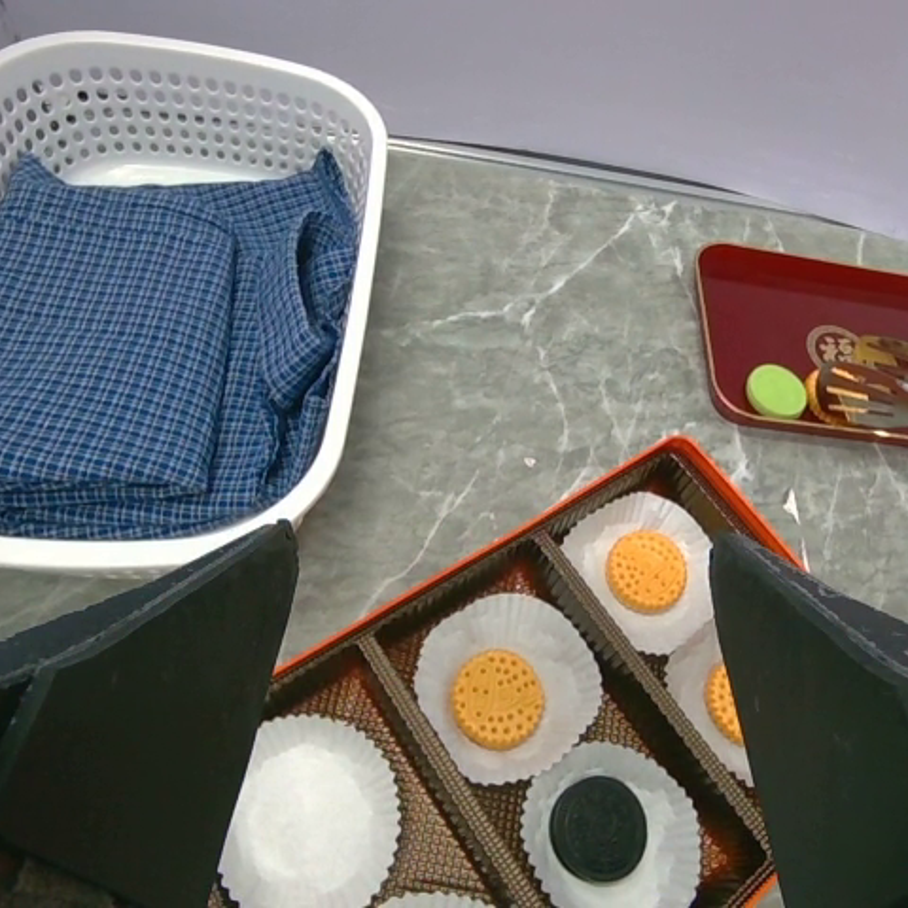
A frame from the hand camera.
Could you estimate how far the orange cookie at (498, 698) is from the fingertips of the gripper? Tell me briefly. 24.9 centimeters away.
What is the distance between the camera and the black cookie at (598, 821)? Tell me briefly. About 35.3 centimeters from the camera.
